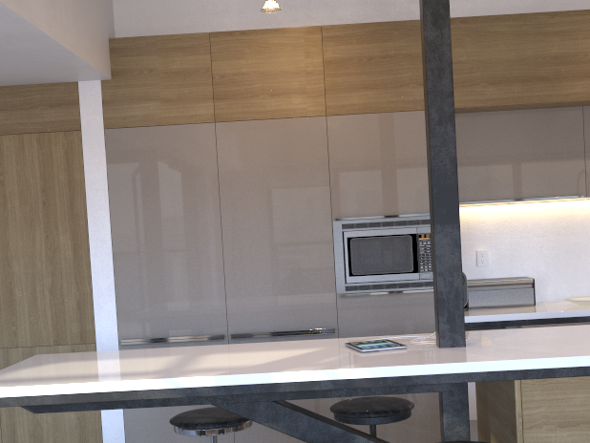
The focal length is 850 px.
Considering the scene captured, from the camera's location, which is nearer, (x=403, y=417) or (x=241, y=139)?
(x=403, y=417)

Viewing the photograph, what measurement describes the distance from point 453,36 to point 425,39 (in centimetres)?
148

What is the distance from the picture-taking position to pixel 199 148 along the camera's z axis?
15.2 ft

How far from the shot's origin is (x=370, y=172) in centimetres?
458

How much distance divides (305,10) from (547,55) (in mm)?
1334

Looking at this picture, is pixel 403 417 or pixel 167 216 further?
pixel 167 216

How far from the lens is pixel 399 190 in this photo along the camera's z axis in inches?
180

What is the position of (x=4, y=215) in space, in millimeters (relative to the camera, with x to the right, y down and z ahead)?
(-1579, -31, 4657)

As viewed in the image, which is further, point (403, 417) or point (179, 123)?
point (179, 123)

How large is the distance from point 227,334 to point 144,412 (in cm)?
63

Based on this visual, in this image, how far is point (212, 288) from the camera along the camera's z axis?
4.61 metres

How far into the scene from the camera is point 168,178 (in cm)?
462

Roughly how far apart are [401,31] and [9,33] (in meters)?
2.04

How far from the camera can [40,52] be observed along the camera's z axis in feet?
12.9

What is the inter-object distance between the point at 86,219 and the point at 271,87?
123cm

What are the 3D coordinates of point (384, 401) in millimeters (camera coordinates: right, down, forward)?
(379, 763, 3545)

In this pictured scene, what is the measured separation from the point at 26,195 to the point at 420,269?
85.8 inches

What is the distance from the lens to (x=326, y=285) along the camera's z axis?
15.0 ft

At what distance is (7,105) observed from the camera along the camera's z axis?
15.3 feet

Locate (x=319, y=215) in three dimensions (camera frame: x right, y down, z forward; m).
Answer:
(0.13, -0.03, 4.59)

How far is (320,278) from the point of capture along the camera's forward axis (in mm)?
4586
